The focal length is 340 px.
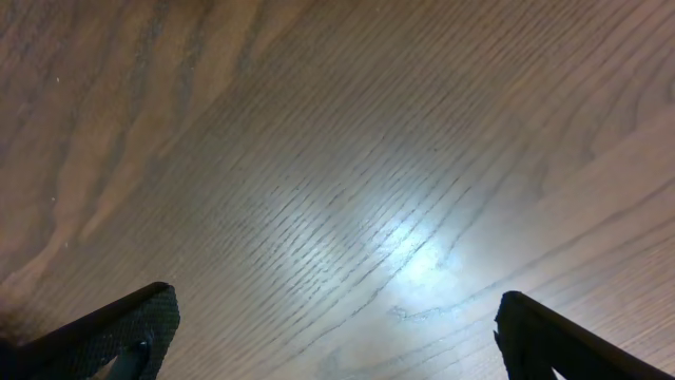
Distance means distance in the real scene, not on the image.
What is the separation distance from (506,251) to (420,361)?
4.39 inches

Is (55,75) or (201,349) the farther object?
(201,349)

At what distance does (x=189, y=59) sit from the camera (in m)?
0.173

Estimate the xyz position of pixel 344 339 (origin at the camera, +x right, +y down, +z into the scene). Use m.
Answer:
(0.007, 0.112, 0.254)

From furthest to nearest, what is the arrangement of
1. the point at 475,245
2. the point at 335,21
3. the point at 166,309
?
the point at 475,245
the point at 335,21
the point at 166,309

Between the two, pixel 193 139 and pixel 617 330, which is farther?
pixel 617 330

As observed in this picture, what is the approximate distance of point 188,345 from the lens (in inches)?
9.75

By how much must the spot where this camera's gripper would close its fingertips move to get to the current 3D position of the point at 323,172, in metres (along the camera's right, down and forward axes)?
(-0.006, -0.044, 0.106)

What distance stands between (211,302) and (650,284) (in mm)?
317

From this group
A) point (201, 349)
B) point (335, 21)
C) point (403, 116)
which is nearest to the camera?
point (335, 21)

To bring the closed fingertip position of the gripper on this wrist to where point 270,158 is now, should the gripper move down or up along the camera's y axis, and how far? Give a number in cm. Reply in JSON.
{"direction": "up", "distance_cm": 5.2}

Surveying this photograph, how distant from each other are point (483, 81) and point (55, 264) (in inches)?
11.05

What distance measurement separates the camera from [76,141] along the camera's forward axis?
18.6 cm

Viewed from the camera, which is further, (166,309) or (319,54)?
(319,54)

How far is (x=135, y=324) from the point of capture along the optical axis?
3.08 inches

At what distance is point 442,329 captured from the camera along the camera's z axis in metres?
0.255

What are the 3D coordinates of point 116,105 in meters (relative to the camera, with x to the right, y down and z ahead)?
(-0.115, -0.044, 0.179)

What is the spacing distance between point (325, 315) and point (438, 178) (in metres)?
0.124

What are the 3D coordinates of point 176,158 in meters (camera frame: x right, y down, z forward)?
(-0.089, -0.017, 0.192)

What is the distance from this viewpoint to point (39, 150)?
7.33 inches

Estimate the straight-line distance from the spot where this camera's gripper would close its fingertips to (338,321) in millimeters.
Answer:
163

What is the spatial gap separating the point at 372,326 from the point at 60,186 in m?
0.219

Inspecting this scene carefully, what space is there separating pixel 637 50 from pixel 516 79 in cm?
6.6

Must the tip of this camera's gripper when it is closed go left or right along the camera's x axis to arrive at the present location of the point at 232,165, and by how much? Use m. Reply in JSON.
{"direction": "left", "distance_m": 0.058}

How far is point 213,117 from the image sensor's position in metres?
0.185

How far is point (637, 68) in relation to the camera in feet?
0.613

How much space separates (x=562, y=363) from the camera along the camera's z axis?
69 mm
